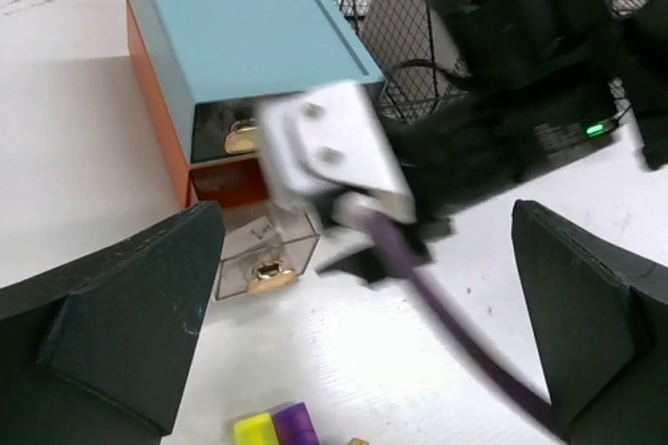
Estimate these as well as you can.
Should the gripper move to the right or to the left in order to pull away from the yellow cap located at (x=256, y=443)?
Right.
If the purple cap located at (x=292, y=423) stays put, must the gripper move to the right to align with it? True or false?
False.
